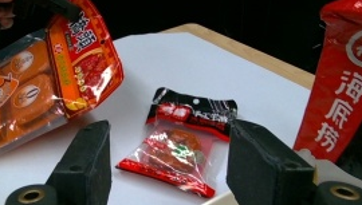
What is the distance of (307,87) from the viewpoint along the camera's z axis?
0.486m

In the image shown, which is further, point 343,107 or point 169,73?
point 169,73

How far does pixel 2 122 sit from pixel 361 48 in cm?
37.0

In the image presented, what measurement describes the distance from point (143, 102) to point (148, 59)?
0.141 m

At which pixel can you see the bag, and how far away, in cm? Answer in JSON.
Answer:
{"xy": [17, 95], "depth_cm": 36.2}

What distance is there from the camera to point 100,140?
8.5cm

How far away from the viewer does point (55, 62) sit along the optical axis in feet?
1.251

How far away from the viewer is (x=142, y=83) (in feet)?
1.591

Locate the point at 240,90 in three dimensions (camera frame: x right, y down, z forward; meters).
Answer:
(0.090, -0.018, 0.464)

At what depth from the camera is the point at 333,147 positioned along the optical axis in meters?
0.220

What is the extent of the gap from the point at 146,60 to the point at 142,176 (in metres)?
0.282

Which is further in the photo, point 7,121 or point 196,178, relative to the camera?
point 7,121

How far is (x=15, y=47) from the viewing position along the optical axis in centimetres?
42.9

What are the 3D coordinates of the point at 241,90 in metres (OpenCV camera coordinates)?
(0.092, -0.018, 0.464)

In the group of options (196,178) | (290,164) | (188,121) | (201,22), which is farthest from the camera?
(201,22)

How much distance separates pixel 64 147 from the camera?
1.166ft

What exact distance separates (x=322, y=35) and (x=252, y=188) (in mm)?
1753

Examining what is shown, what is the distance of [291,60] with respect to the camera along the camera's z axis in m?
1.719
